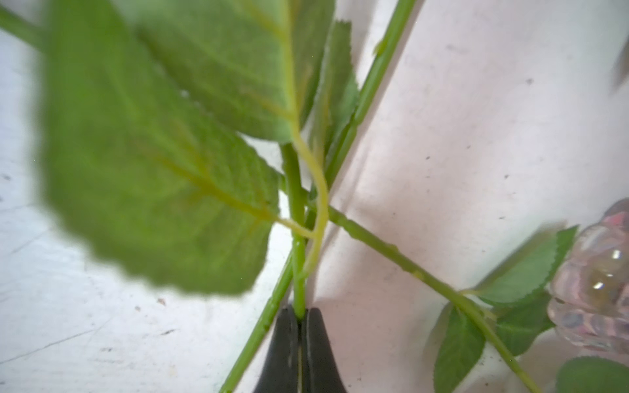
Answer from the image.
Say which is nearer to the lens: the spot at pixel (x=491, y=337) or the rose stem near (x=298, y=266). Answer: rose stem near (x=298, y=266)
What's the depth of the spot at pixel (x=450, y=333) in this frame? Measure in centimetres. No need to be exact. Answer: 11
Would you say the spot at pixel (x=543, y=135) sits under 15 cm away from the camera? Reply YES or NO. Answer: YES
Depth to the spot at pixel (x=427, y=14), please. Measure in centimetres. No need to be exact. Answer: 7
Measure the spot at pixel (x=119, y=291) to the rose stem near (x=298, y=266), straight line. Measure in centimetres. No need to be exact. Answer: 7
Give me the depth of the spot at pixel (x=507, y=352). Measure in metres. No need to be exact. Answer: 0.13
